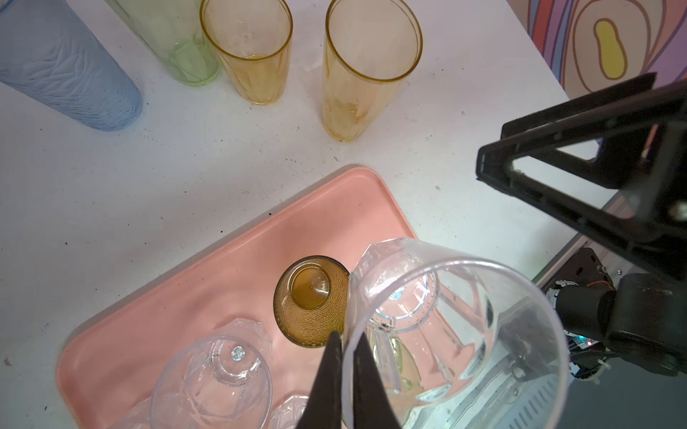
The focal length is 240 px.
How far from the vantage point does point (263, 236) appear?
11.26 inches

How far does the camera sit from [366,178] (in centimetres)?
32.2

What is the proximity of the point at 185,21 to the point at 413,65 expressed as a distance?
0.207 metres

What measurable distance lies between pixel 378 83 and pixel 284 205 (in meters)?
0.173

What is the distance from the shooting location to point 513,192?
0.118 m

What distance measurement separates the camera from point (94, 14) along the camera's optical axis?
0.941 ft

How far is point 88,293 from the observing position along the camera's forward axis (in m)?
0.248

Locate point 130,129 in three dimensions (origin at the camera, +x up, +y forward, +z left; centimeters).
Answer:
(8.7, 27.7, 24.9)

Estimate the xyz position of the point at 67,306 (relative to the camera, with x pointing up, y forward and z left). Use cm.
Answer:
(-9.1, 24.2, 28.1)

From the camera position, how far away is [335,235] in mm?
304

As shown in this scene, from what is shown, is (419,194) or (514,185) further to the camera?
(419,194)

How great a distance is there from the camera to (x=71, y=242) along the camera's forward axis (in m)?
0.251

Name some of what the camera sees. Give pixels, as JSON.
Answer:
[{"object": "short clear faceted glass", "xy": [446, 315]}]

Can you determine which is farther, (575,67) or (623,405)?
(575,67)

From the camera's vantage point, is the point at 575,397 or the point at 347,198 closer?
the point at 347,198

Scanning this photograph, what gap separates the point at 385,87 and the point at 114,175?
30.3cm

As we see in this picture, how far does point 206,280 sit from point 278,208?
10.9cm

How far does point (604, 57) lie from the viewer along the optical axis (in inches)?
16.01
